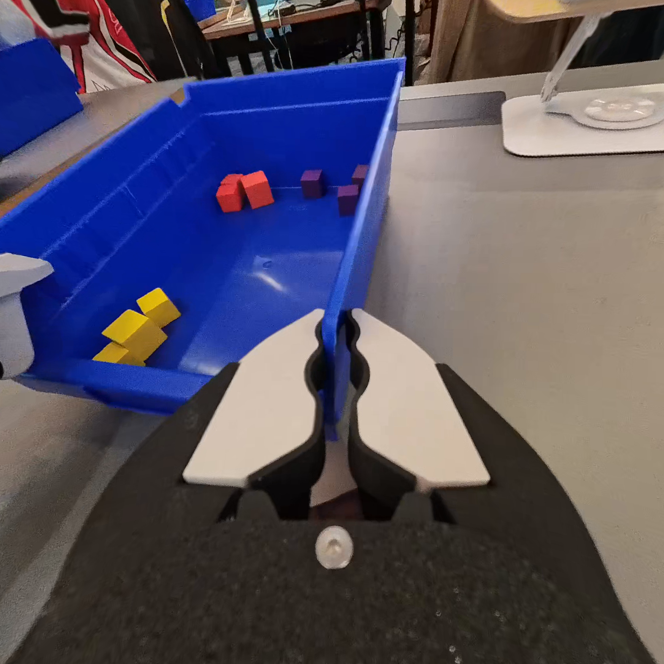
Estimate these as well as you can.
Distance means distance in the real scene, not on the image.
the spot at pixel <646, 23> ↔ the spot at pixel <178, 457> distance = 75 in
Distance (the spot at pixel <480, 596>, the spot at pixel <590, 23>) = 16 in
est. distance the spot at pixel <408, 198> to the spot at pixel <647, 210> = 8 in
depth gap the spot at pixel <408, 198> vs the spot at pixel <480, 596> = 11 in
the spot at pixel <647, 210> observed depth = 10 in
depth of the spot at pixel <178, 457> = 3 in
